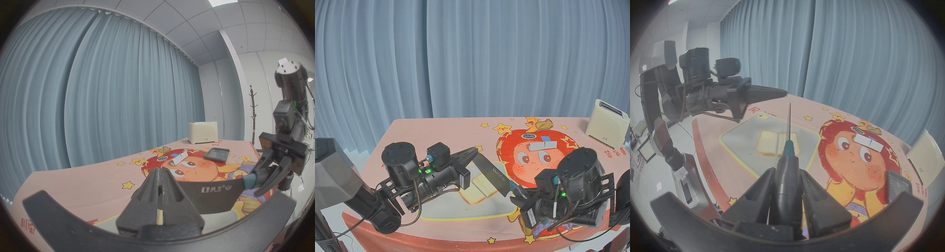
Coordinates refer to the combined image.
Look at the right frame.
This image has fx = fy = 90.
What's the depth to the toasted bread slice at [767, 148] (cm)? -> 19.2 cm
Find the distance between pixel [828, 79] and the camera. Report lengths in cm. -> 78.3 cm
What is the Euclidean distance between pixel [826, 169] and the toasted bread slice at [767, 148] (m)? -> 0.143 m
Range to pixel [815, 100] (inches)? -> 38.7 in
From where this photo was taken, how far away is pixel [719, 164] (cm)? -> 15.3 cm
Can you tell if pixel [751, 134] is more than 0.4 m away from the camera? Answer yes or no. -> no
